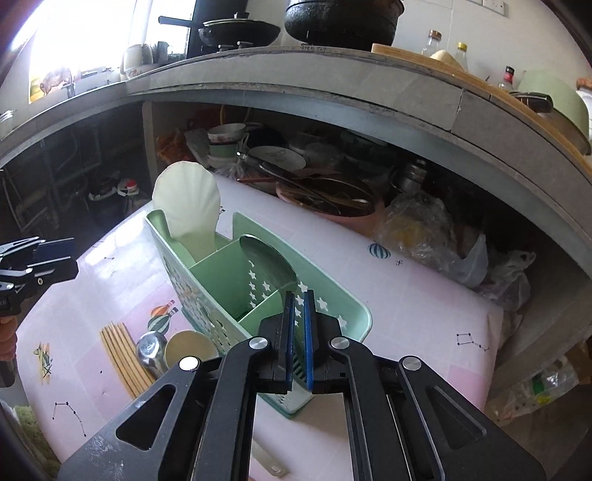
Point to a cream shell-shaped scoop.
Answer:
[187, 204]

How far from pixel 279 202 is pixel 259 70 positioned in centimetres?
26.0

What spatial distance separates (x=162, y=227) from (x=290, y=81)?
10.21 inches

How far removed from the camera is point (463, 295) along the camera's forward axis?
318 mm

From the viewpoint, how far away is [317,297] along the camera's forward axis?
0.486 feet

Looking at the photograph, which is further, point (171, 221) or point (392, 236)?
point (392, 236)

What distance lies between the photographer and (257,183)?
21.66 inches

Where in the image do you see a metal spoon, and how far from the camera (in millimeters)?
(269, 262), 172 millimeters

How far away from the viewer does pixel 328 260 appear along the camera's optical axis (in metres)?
0.350

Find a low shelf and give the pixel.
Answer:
[535, 333]

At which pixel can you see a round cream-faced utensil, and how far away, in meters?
(189, 349), 0.192 meters

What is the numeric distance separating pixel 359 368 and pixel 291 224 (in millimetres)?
351

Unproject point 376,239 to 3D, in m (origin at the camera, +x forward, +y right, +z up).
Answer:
(0.427, 0.143, 0.008)

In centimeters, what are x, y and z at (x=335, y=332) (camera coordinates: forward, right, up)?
(8.9, 1.4, -3.7)

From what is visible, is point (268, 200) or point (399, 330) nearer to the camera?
point (399, 330)

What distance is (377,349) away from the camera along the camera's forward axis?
245 millimetres

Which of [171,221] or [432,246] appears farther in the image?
[432,246]

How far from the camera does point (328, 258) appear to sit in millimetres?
353

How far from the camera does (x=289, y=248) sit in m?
0.153

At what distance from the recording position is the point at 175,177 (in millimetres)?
177

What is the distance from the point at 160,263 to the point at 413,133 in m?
0.406
